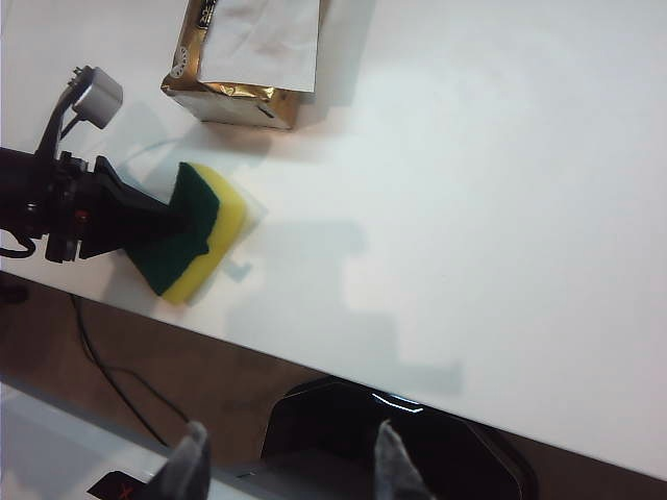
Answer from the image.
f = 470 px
Prompt: In top-left-origin pixel coordinates, would checking whether the y of the sponge seen at [199, 240] exceeds the y of the tissue pack seen at [245, 63] return true?
Response: Yes

Prompt: Coming at the sponge seen at [199, 240] from the side nearest the gripper: is that from the right or left in the image?
Response: Right

